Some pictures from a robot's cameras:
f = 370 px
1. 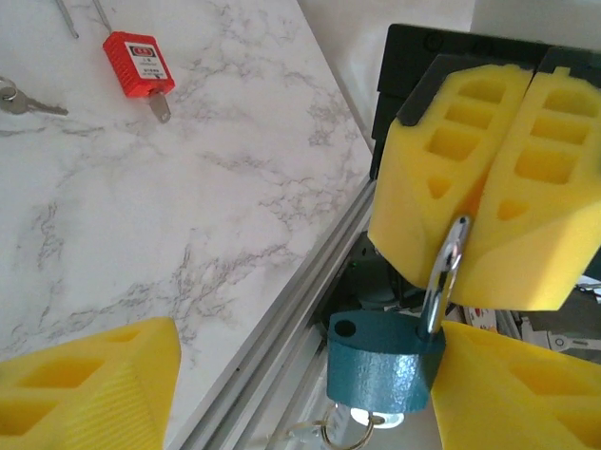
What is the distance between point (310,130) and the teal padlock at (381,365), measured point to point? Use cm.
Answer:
47.3 centimetres.
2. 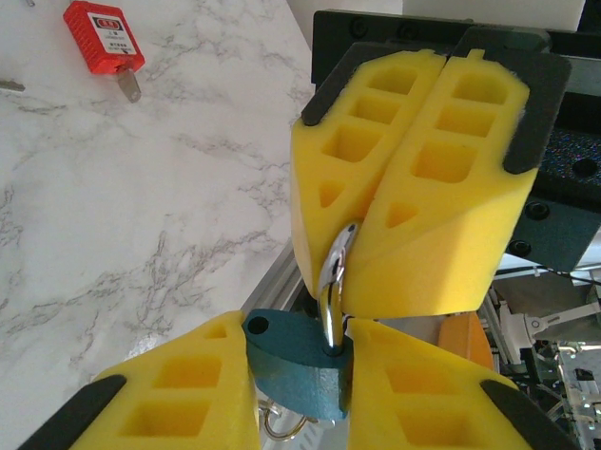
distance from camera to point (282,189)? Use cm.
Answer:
44.3 centimetres.
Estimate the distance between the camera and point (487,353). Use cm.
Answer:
79.0 centimetres.
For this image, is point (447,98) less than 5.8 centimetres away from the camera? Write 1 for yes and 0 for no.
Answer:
0
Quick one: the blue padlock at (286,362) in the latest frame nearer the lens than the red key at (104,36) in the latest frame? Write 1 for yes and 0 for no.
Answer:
1
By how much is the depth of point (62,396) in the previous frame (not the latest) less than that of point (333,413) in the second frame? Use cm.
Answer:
2.2 centimetres.
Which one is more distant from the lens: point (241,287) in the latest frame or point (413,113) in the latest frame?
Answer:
Point (241,287) in the latest frame.
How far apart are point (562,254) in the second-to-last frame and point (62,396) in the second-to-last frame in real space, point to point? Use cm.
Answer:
9.5 centimetres.
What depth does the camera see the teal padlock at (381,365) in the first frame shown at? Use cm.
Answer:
7.7 centimetres.
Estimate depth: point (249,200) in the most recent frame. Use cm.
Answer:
38.9 centimetres.
